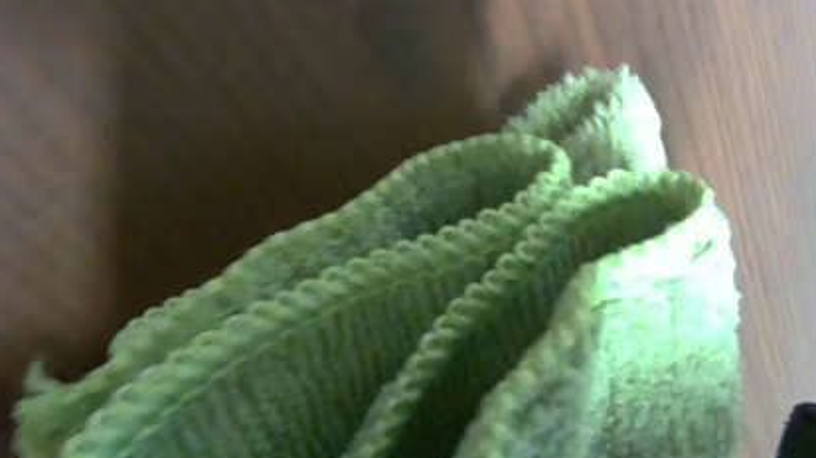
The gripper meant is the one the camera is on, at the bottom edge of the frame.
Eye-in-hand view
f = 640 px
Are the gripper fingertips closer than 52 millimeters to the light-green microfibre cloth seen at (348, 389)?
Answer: Yep.
